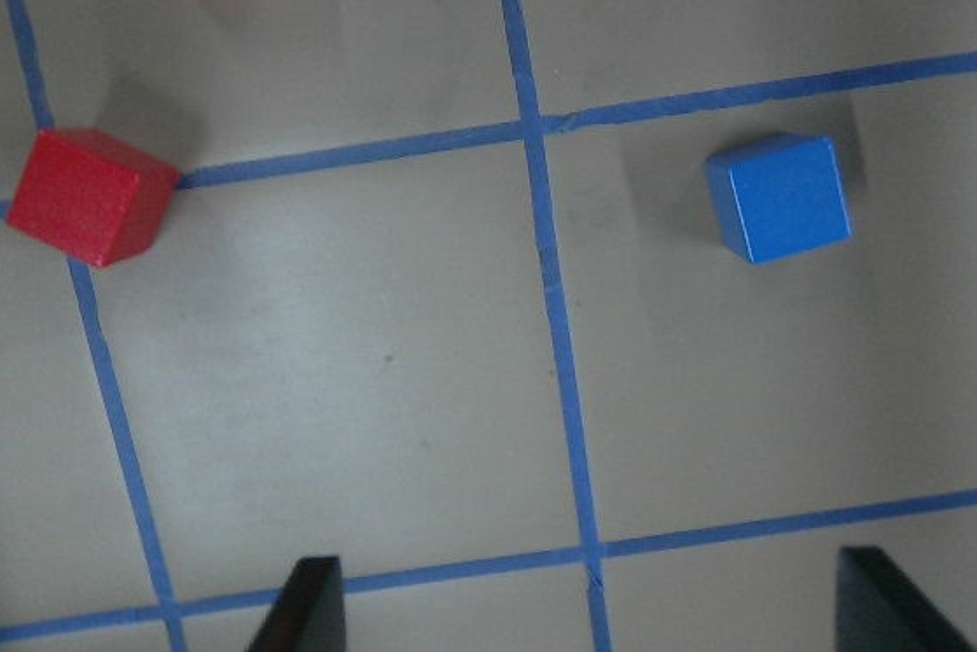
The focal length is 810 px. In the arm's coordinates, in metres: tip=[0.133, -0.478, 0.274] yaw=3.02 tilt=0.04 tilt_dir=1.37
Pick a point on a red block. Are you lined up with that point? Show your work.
Red block: at (88, 198)
Going straight down, the gripper lands at: (550, 314)
Offset right in the image: about -0.214 m
Offset up in the image: about 0.069 m
Image right, in the arm's axes = (cos(yaw), sin(yaw)) = (cos(3.02), sin(3.02)) = (-0.993, 0.121)
Image up, in the arm's axes = (-sin(yaw), cos(yaw)) = (-0.121, -0.993)
Move = offset right * image right + offset up * image up = -0.214 * (-0.993, 0.121) + 0.069 * (-0.121, -0.993) = (0.204, -0.094) m
Goal = tip + move = (0.133, -0.478) + (0.204, -0.094) = (0.337, -0.572) m
Length of the move = sqrt(0.204^2 + (-0.094)^2) = 0.225 m
Lined up (within 0.02 m)? 0.225 >= 0.02, so no
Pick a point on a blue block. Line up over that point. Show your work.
Blue block: at (778, 198)
Going straight down, the gripper lands at: (550, 314)
Offset right in the image: about 0.106 m
Offset up in the image: about 0.062 m
Image right, in the arm's axes = (cos(yaw), sin(yaw)) = (cos(3.02), sin(3.02)) = (-0.993, 0.121)
Image up, in the arm's axes = (-sin(yaw), cos(yaw)) = (-0.121, -0.993)
Move = offset right * image right + offset up * image up = 0.106 * (-0.993, 0.121) + 0.062 * (-0.121, -0.993) = (-0.113, -0.049) m
Goal = tip + move = (0.133, -0.478) + (-0.113, -0.049) = (0.020, -0.527) m
Length of the move = sqrt((-0.113)^2 + (-0.049)^2) = 0.123 m
Lined up to begin with (within 0.02 m)? 0.123 >= 0.02, so no
